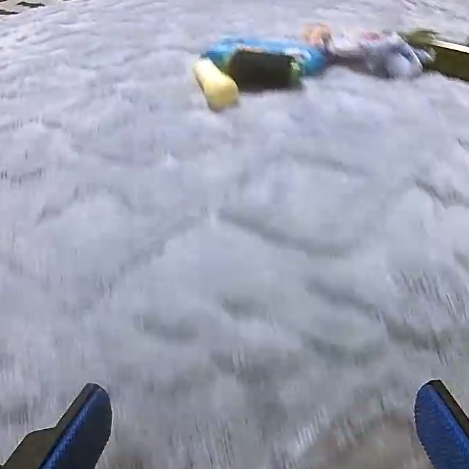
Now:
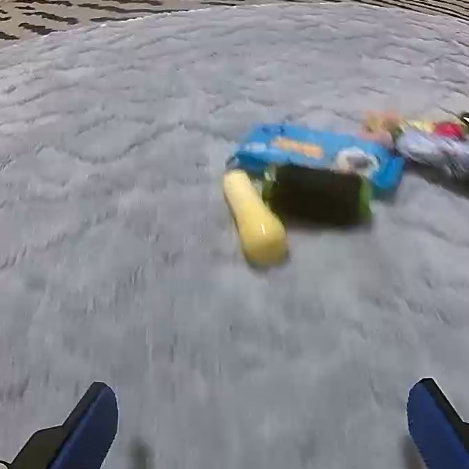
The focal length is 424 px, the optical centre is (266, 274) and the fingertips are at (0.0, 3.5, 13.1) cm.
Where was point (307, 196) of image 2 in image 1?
[254, 71]
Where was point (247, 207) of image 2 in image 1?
[209, 74]
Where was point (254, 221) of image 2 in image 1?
[214, 80]
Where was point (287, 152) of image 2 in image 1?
[242, 48]
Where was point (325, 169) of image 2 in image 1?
[267, 53]
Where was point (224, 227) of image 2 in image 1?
[193, 92]
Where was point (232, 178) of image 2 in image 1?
[201, 64]
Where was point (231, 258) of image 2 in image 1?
[197, 107]
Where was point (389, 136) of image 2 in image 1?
[321, 43]
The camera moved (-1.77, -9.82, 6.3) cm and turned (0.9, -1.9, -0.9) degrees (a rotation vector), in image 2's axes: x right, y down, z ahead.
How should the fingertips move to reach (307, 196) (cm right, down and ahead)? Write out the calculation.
Same point in image 1: (254, 71)
Lens distortion: too large to triangulate
Depth by eye ≈ 20.2 cm
Right of the camera = (x - centre x) * depth / focal length = (307 - 266) * 20.2 / 424 = 2.0 cm
Down from the camera = (y - centre y) * depth / focal length = (196 - 274) * 20.2 / 424 = -3.7 cm
Offset = (right, down, depth) - fingertips = (2.0, -3.7, 20.2) - (0.0, 3.5, 13.1) = (2.0, -7.2, 7.1) cm
Is that point where the fingertips would close? no
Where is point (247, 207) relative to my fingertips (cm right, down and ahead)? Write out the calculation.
Same point in image 1: (209, 74)
Lens distortion: too large to triangulate
Depth by eye ≈ 19.8 cm
Right of the camera = (x - centre x) * depth / focal length = (247 - 266) * 19.8 / 424 = -0.9 cm
Down from the camera = (y - centre y) * depth / focal length = (207 - 274) * 19.8 / 424 = -3.1 cm
Offset = (right, down, depth) - fingertips = (-0.9, -3.1, 19.8) - (0.0, 3.5, 13.1) = (-0.9, -6.6, 6.7) cm
Is that point where the fingertips would close? no
